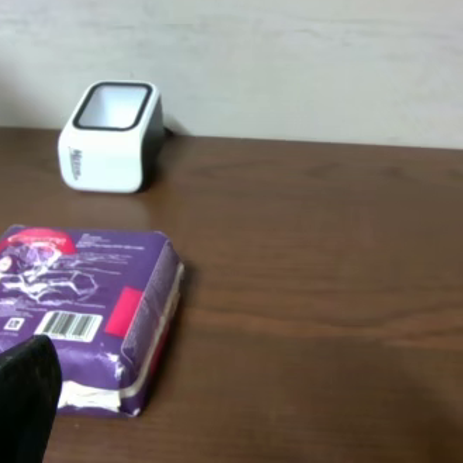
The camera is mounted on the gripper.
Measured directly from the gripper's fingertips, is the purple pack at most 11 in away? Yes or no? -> Yes.
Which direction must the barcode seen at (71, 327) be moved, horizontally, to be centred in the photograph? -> Right.
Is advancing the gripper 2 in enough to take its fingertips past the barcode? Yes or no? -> No.
